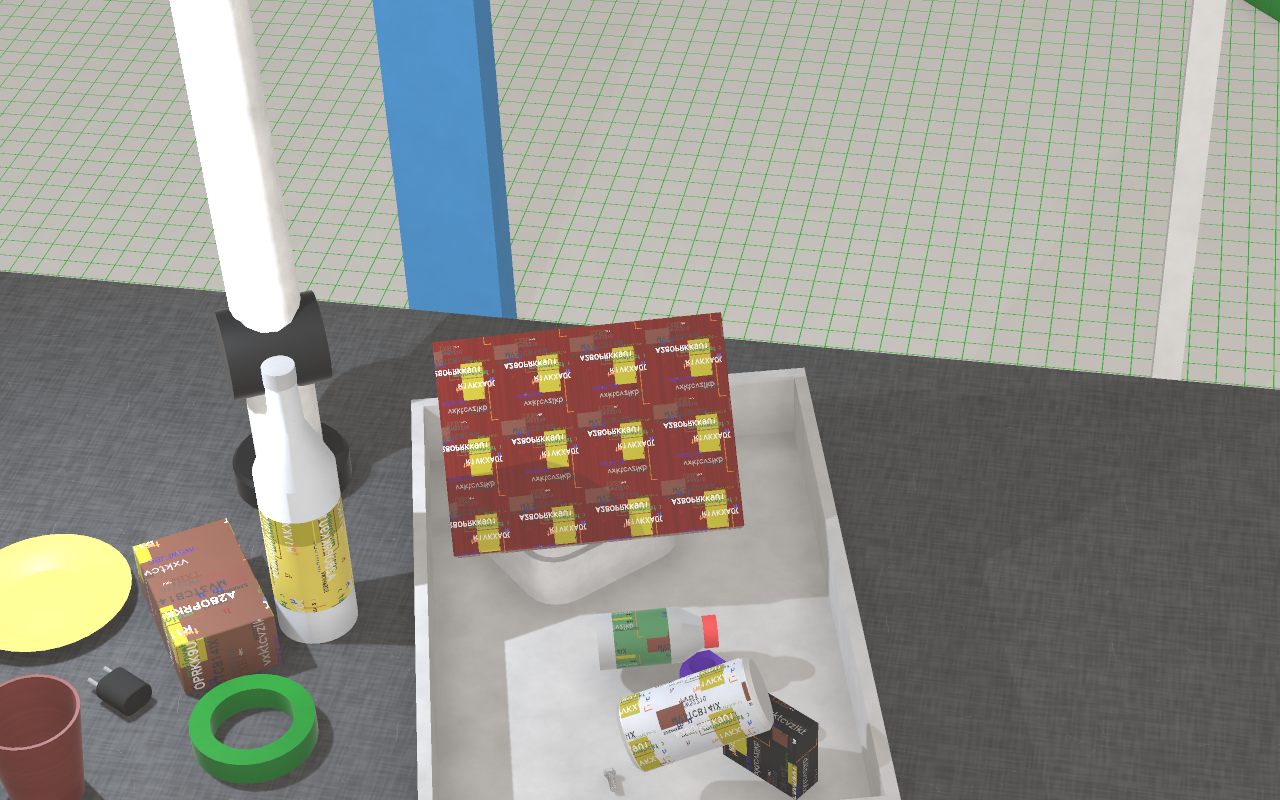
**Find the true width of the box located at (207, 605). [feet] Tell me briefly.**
Around 0.3 ft across.

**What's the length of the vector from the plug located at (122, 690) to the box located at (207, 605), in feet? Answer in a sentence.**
They're about 0.4 ft apart.

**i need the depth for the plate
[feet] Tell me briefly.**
7.9 ft from the camera.

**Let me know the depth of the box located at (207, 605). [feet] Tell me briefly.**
Approximately 7.5 ft.

